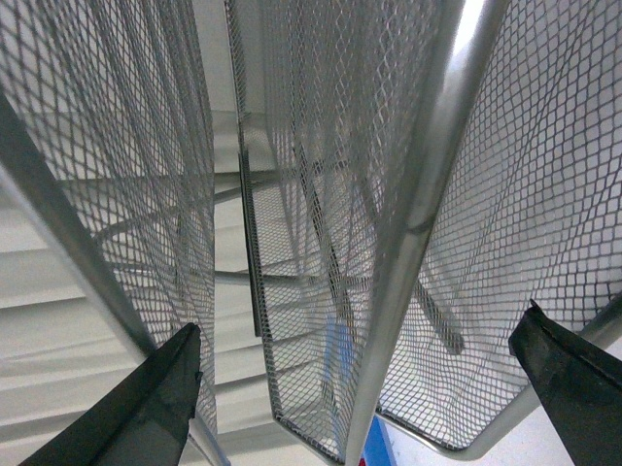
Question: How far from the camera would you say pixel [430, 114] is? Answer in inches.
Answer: That's 2.7 inches.

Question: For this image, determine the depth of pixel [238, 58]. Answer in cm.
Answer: It's about 33.9 centimetres away.

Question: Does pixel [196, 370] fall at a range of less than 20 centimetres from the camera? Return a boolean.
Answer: True

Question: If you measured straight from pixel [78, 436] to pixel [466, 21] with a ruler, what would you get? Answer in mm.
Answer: approx 93 millimetres

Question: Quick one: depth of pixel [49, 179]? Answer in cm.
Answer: About 7.0 centimetres.

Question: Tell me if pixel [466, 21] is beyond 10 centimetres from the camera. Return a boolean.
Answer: False

